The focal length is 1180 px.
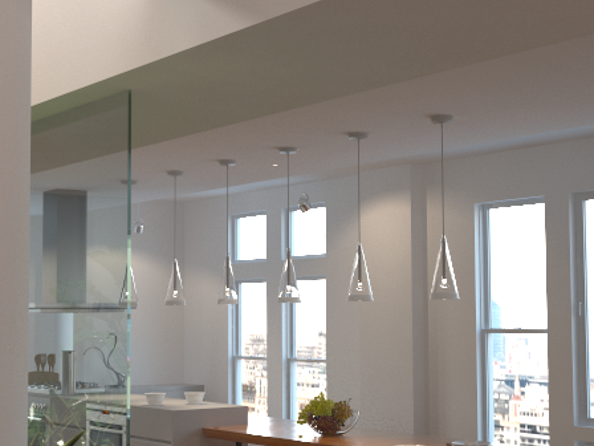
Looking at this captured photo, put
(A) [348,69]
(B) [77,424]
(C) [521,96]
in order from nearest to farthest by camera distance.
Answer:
(A) [348,69], (B) [77,424], (C) [521,96]

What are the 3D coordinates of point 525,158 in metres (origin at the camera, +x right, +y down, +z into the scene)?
(1.73, -0.49, 8.87)

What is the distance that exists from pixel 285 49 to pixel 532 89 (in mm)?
2317

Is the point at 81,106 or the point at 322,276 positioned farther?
the point at 322,276

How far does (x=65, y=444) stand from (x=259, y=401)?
761 cm

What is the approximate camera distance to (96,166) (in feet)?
14.5

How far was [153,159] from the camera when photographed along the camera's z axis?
318 inches

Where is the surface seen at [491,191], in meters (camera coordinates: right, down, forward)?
(1.52, -0.24, 9.16)

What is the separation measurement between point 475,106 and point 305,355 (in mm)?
5551

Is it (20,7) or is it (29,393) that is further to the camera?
(29,393)

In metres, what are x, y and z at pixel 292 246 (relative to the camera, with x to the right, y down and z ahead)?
(-0.04, 0.23, 11.44)

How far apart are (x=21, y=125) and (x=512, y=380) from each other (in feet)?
21.1

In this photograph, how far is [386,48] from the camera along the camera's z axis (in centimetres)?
362

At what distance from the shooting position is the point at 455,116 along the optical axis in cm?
637

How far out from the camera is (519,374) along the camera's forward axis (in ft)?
29.3

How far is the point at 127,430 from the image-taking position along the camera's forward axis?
414cm

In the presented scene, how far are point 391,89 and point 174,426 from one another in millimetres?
3230

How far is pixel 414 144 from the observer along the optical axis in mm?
7392

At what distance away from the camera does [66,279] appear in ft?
15.1

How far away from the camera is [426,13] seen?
3.20 m

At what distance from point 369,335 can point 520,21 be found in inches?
275

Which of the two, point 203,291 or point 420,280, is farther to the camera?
point 203,291

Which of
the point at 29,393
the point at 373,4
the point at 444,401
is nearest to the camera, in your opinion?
the point at 373,4
